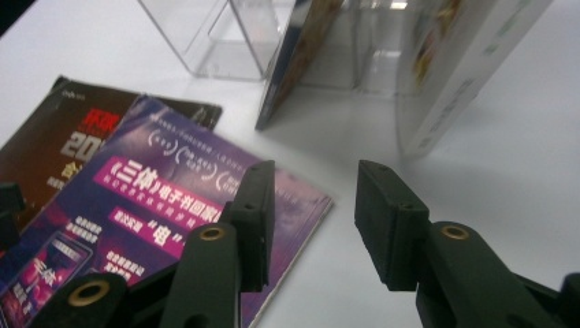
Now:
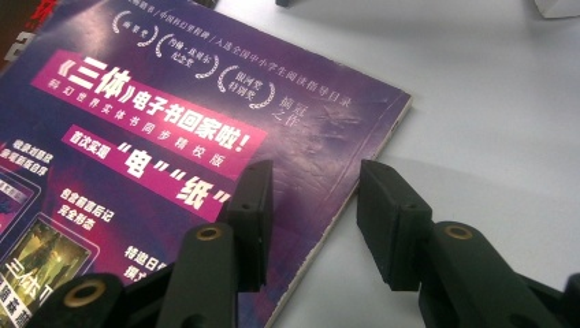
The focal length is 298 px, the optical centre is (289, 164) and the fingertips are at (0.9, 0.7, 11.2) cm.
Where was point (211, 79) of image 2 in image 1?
[211, 180]
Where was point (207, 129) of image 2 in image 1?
[208, 213]
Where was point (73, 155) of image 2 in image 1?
[116, 228]
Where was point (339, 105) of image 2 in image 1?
[290, 202]
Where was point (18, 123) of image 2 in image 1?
[80, 205]
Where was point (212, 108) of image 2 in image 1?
[212, 200]
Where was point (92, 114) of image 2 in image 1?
[130, 200]
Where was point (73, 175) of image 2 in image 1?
[115, 242]
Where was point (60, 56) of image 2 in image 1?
[113, 160]
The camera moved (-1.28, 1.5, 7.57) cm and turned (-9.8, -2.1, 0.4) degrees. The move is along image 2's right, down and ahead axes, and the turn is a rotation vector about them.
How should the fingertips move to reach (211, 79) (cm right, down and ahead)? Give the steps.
Match in image 1: (211, 180)
Lens distortion: small
Corrected for the turn = (211, 180) rotated by (9.8, 2.1, -0.4) degrees = (222, 129)
Disparity in y = 129 − 79 = 50 px
Pixels from centre = 129 − 164 = -35 px
Depth = (focal length × move down − pixels from centre × move ahead) / disparity = (298 × 1.5 − (-35) × 7.57) / 50 = (447 − (-264.95)) / 50 = 711.95 / 50 = 14.2 cm
Right of the camera = (x − centre x) × depth / focal length = (211 − 289) × 14.2 / 298 = -3.7 cm
Down from the camera = (y − centre y) × depth / focal length = (79 − 164) × 14.2 / 298 = -4.1 cm
Offset = (right, down, depth) − fingertips = (-3.7, -4.1, 14.2) − (0.9, 0.7, 11.2) = (-4.6, -4.8, 3.0) cm
Is that point where the fingertips would close? no
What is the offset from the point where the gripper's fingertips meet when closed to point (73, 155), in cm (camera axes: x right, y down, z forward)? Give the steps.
Match in image 1: (116, 228)
Lens distortion: small
Corrected for the turn = (116, 228) rotated by (9.8, 2.1, -0.4) degrees = (134, 176)
Disparity in x = 134 − 73 = 61 px
Pixels from centre = 134 − 289 = -155 px
Depth = (focal length × move right − pixels from centre × move ahead) / disparity = (298 × (-1.28) − (-155) × 7.57) / 61 = (-381.44 − (-1173.35)) / 61 = 791.91 / 61 = 13.0 cm
Right of the camera ≈ -9.6 cm
Down from the camera ≈ -0.4 cm
Offset = (right, down, depth) − fingertips = (-9.6, -0.4, 13.0) − (0.9, 0.7, 11.2) = (-10.5, -1.1, 1.8) cm
Is that point where the fingertips would close? no
